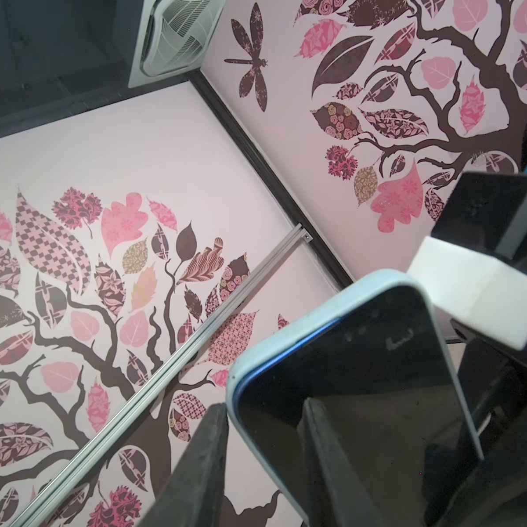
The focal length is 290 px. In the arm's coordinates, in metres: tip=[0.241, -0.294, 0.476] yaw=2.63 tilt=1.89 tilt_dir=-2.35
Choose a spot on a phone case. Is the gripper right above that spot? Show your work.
Phone case: at (378, 279)
Going straight down, the gripper lands at: (259, 421)
Gap right in the image ~ 0.057 m
Gap up in the image ~ 0.003 m
Image right, in the arm's axes = (cos(yaw), sin(yaw)) = (cos(2.63), sin(2.63)) = (-0.872, 0.490)
Image up, in the arm's axes = (-sin(yaw), cos(yaw)) = (-0.490, -0.872)
Move = gap right * image right + gap up * image up = 0.057 * (-0.872, 0.490) + 0.003 * (-0.490, -0.872) = (-0.051, 0.025) m
New position = tip + move = (0.241, -0.294) + (-0.051, 0.025) = (0.190, -0.269) m
Distance to move = sqrt((-0.051)**2 + 0.025**2) = 0.057 m
Lined up (within 0.02 m)? 0.057 >= 0.02, so no
